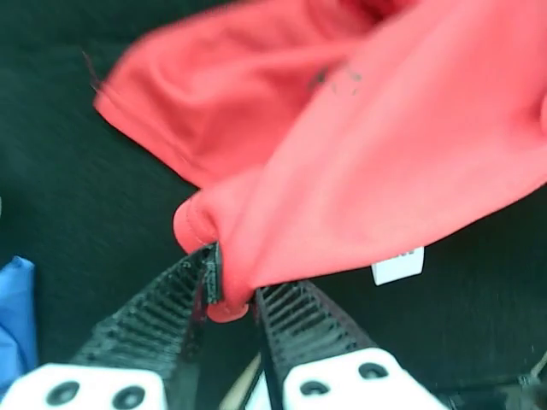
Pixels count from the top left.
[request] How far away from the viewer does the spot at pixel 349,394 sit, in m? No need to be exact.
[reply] Roughly 0.07 metres.
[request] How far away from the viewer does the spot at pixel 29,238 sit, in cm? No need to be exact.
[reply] Roughly 24 centimetres.
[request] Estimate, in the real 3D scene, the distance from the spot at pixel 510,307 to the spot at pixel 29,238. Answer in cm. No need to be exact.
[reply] Roughly 30 centimetres.
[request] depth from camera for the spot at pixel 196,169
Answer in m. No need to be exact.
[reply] Roughly 0.21 metres.
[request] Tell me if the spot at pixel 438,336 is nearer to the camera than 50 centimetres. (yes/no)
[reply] Yes.
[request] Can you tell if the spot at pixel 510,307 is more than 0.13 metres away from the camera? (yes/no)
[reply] Yes.
